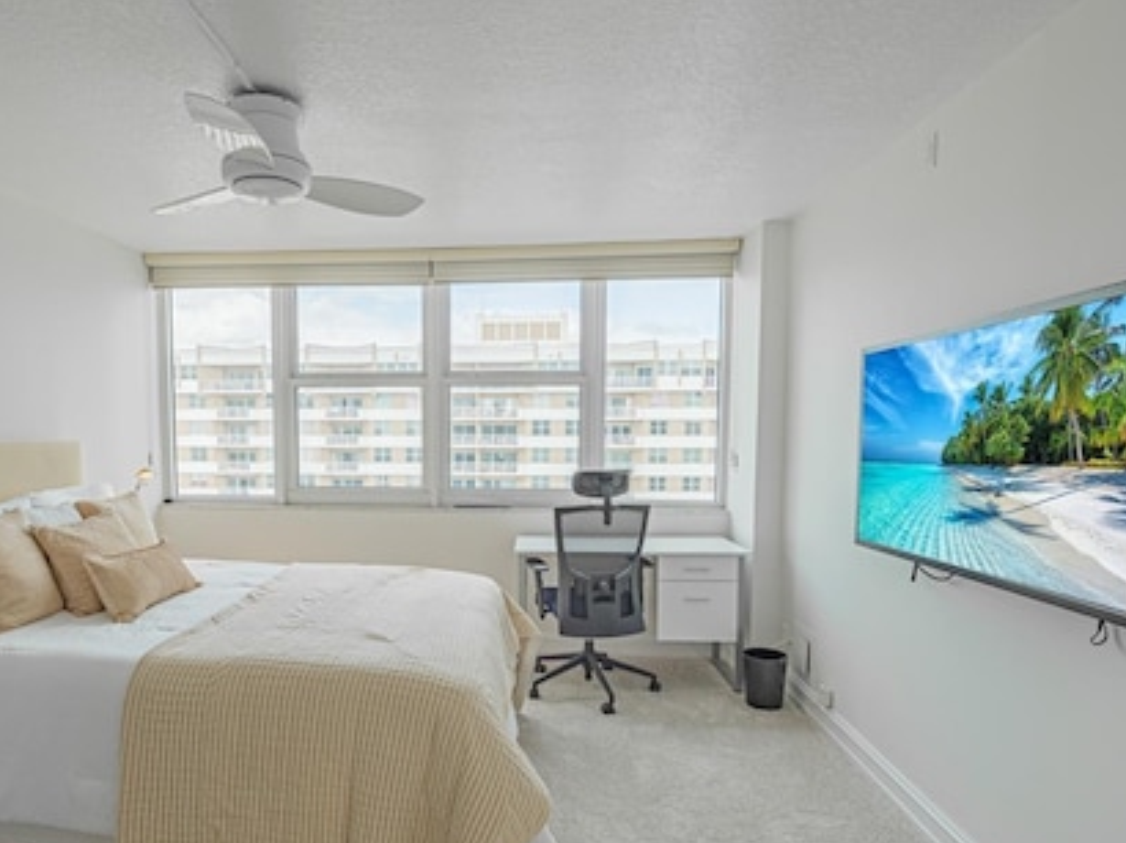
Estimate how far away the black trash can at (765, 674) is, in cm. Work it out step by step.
Opposite edges: (765, 646), (765, 710)
Physical size ≈ 30.2 cm
Apparent size = 710 - 646 = 64 px
Focal length ≈ 750 px
Distance from the camera = focal length * physical size / apparent size = 750 * 30.2 / 64 = 353.9 cm
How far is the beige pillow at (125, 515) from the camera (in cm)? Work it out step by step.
Opposite edges: (81, 499), (159, 542)
Physical size ≈ 37.5 cm
Apparent size = sqrt((159 - 81)^2 + (542 - 499)^2) = 89 px
Distance from the camera = focal length * physical size / apparent size = 750 * 37.5 / 89 = 316.0 cm
